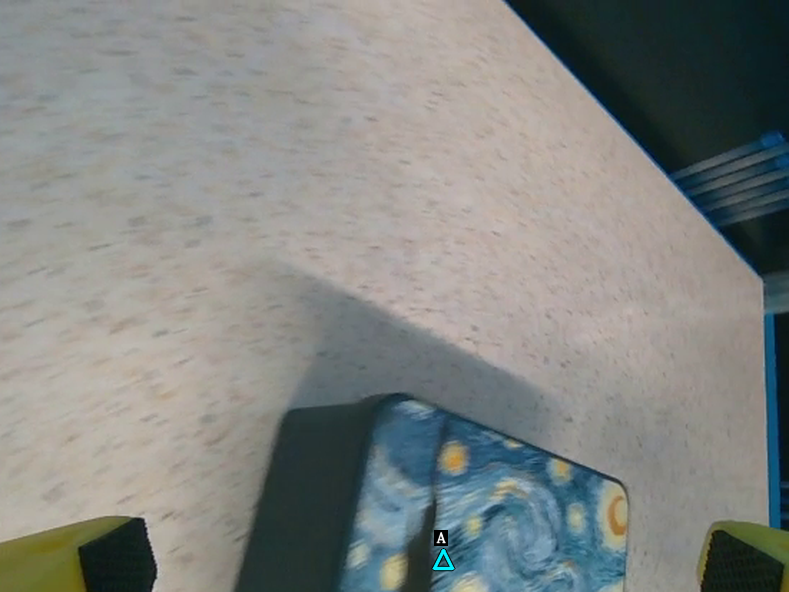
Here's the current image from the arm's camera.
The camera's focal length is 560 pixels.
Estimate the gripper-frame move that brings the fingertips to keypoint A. It needs 0.8 cm to the right, 8.9 cm down and 7.7 cm forward.
